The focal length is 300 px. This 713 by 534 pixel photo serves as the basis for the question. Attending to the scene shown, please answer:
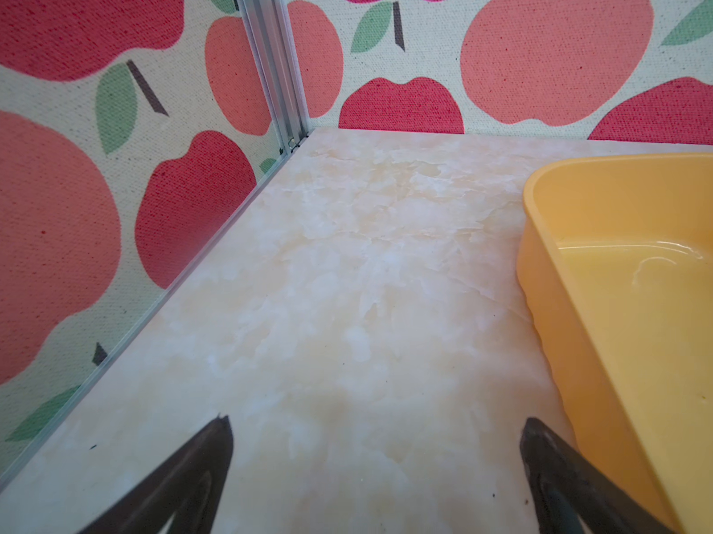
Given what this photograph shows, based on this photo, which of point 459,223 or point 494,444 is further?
point 459,223

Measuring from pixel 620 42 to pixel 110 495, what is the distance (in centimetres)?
53.7

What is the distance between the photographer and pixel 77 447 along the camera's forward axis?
6.94 inches

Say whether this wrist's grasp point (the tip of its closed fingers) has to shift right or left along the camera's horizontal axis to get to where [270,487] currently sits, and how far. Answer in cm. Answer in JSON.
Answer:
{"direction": "left", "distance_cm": 4.7}

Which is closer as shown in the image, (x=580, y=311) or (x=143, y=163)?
(x=580, y=311)

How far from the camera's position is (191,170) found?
328 mm

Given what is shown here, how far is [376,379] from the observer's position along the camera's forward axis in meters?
0.179

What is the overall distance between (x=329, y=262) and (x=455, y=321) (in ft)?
0.354

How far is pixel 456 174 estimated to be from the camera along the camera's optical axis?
12.20 inches

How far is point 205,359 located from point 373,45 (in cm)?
38.1

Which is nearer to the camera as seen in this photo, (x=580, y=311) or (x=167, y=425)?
(x=580, y=311)

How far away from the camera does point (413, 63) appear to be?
14.57 inches

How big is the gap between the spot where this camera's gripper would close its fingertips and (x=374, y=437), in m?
0.073

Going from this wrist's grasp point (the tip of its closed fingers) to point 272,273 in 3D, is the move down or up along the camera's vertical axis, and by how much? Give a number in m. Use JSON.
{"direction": "up", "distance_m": 0.045}

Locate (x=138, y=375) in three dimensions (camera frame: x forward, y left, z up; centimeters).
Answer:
(20.1, 13.7, -6.4)

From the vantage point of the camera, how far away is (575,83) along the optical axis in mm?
329

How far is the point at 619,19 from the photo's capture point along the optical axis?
0.285m

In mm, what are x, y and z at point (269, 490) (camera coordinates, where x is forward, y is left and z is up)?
(150, 42, -101)

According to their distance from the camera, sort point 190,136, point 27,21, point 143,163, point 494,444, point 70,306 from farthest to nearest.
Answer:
point 190,136, point 143,163, point 70,306, point 27,21, point 494,444

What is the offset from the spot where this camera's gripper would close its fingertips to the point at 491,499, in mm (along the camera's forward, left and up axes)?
(40, -57, -51)

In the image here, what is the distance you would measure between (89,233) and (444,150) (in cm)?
34.4

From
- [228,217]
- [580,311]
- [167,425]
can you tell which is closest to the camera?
[580,311]

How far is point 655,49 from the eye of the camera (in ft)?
0.950

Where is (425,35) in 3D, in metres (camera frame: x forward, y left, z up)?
(0.348, -0.084, 0.260)

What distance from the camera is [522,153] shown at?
0.321 m

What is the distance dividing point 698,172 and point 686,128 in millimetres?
235

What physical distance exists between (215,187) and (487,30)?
0.356m
